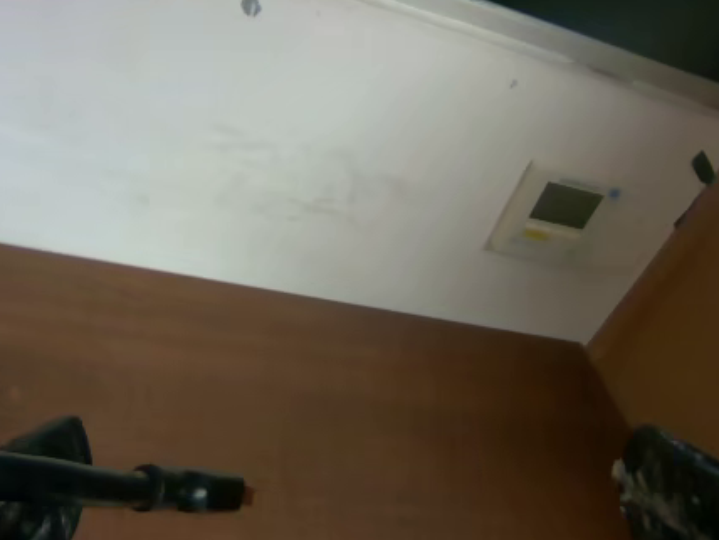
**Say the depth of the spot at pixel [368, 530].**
499 millimetres.

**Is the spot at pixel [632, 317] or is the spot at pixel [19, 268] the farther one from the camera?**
The spot at pixel [632, 317].

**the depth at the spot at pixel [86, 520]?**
429 millimetres.

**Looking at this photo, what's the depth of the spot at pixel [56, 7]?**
478 millimetres.

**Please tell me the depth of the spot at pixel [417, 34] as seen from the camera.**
527 millimetres.

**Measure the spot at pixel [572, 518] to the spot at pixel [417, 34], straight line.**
524 millimetres.

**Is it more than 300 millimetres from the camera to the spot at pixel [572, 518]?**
Yes.

